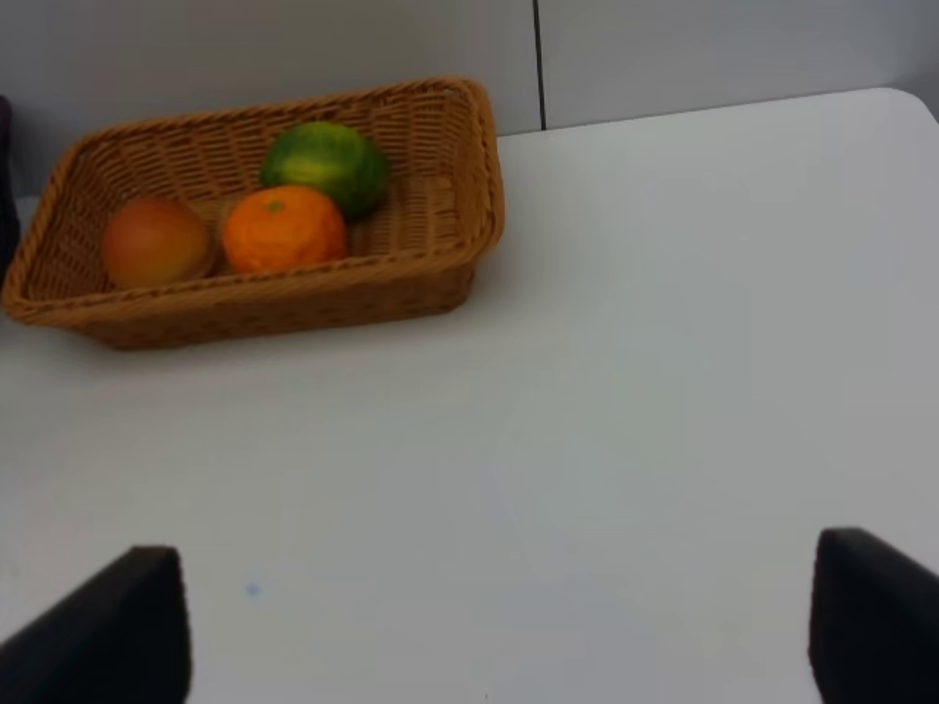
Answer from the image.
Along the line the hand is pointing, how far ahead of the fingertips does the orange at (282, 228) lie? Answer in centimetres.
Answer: 41.1 cm.
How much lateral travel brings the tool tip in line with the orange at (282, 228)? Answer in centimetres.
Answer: 11.2 cm to the left.
